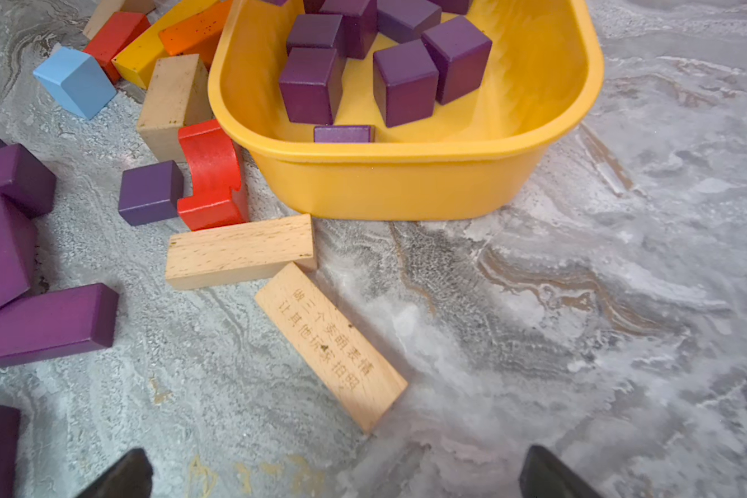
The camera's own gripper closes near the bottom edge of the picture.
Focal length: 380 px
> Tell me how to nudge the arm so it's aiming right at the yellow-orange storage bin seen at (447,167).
Right by 1.8 in and up by 2.0 in.
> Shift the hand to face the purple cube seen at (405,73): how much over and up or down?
Right by 1.6 in and up by 3.1 in.
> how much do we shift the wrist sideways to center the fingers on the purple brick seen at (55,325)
Left by 5.3 in.
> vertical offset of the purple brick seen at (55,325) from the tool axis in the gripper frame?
Down by 0.9 in.
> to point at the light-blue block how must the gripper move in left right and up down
Left by 6.8 in and up by 2.9 in.
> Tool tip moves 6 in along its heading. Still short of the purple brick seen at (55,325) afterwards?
No.
